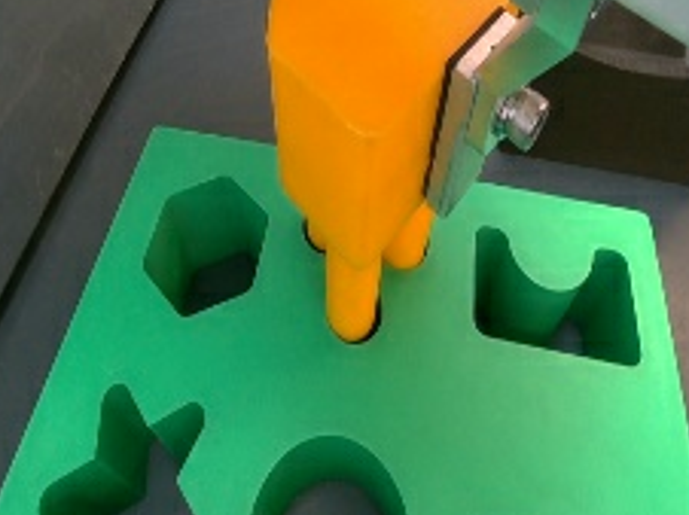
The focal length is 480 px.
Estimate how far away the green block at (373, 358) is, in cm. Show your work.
True size ≈ 23.1 cm
Edges: (59, 358), (672, 358)
Apparent size = 672 − 59 = 613 px
Distance = focal length × true size ÷ apparent size = 480 × 23.1 ÷ 613 = 18.1 cm
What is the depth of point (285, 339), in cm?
18.2
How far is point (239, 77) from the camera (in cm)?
31.9
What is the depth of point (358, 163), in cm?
10.6
